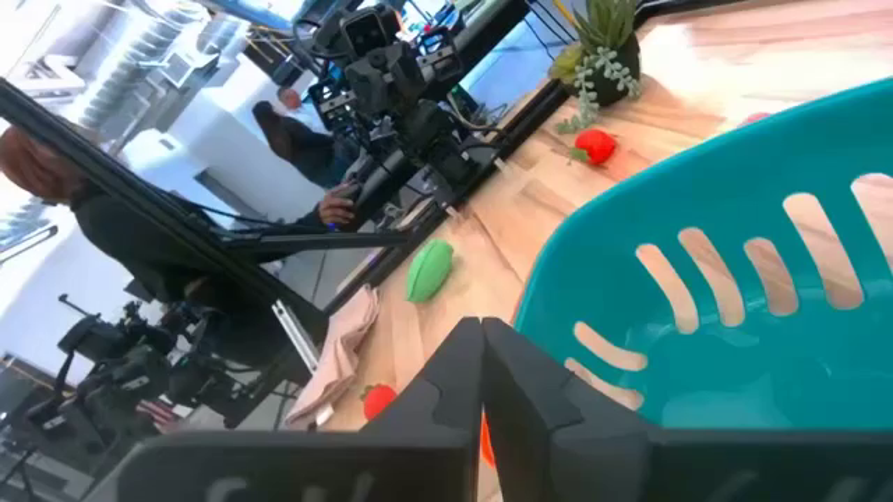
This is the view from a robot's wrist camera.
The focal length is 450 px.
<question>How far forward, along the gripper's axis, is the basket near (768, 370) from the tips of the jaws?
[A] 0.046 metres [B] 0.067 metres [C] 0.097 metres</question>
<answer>[C] 0.097 metres</answer>
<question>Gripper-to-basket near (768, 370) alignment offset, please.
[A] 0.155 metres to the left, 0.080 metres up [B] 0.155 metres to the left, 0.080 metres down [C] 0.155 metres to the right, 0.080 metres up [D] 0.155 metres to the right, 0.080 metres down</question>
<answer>[D] 0.155 metres to the right, 0.080 metres down</answer>
